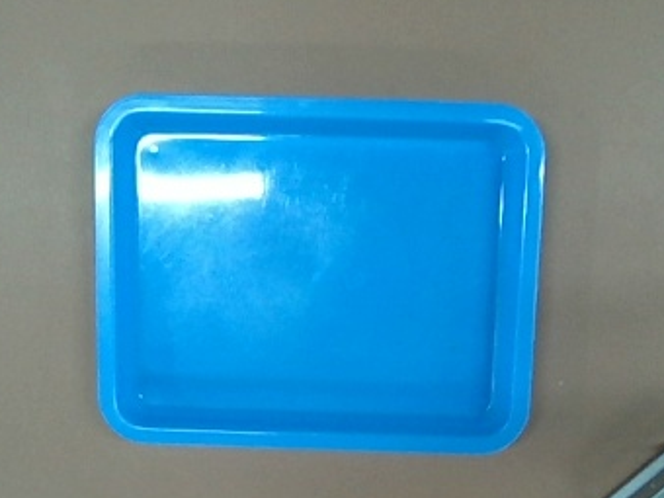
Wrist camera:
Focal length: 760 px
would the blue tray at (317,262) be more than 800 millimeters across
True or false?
false
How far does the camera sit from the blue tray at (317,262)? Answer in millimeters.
597 millimeters
